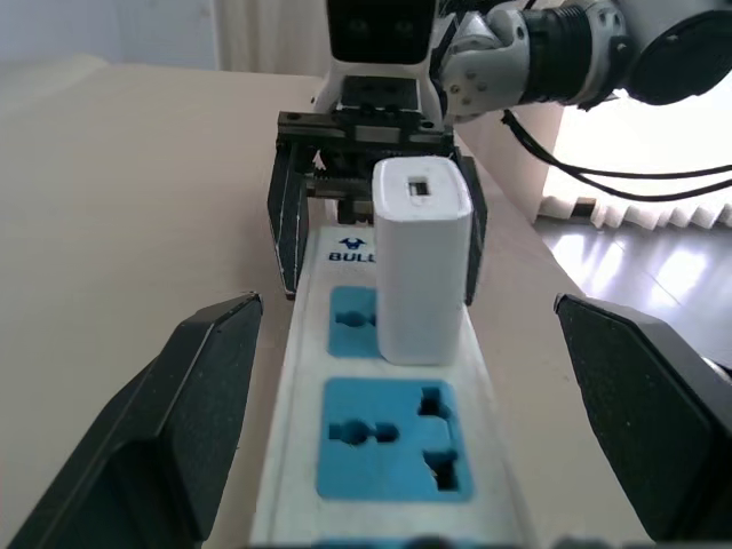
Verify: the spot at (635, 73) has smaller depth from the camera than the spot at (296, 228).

no

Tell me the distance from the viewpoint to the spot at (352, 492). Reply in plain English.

The depth of the spot at (352, 492) is 9.3 centimeters.

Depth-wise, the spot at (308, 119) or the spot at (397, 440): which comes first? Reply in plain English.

Out of the spot at (308, 119) and the spot at (397, 440), closest to the camera is the spot at (397, 440).

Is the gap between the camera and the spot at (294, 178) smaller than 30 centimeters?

yes

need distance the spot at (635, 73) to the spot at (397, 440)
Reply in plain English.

A straight line from the spot at (635, 73) to the spot at (397, 440) would be 26.1 centimeters long.

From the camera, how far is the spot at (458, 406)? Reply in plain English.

The depth of the spot at (458, 406) is 11.3 centimeters.

